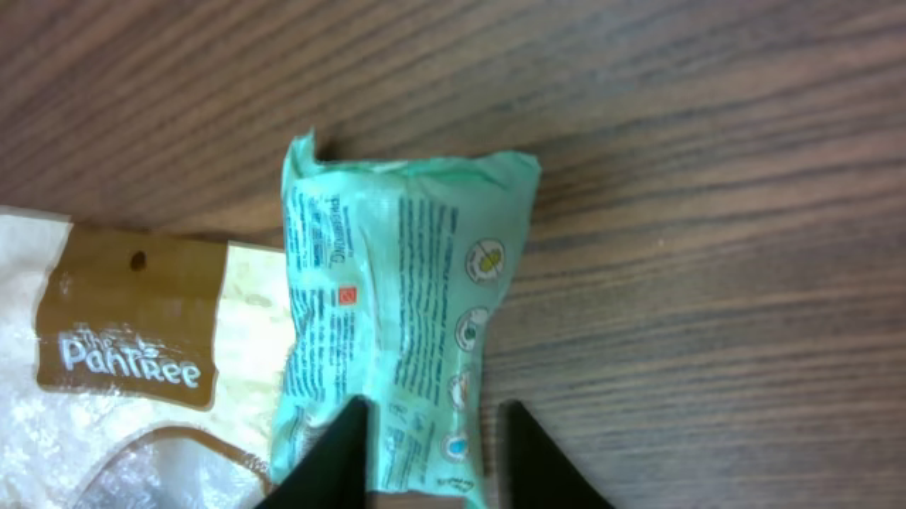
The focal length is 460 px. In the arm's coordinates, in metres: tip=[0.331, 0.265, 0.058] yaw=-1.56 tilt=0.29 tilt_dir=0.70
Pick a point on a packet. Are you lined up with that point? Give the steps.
Packet: at (146, 323)
Where the gripper would land: (485, 316)
Error right in the picture: about -0.121 m
Error up in the picture: about -0.006 m
Picture right, in the arm's axes = (cos(yaw), sin(yaw)) = (cos(-1.56), sin(-1.56)) = (0.011, -1.000)
Picture up, in the arm's axes = (-sin(yaw), cos(yaw)) = (1.000, 0.011)
Move = error right * picture right + error up * picture up = -0.121 * (0.011, -1.000) + (-0.006) * (1.000, 0.011) = (-0.007, 0.121) m
New position = tip + move = (0.331, 0.265) + (-0.007, 0.121) = (0.324, 0.386) m
Length of the move = sqrt((-0.007)^2 + 0.121^2) = 0.121 m
Lined up (within 0.02 m)? 0.121 >= 0.02, so no
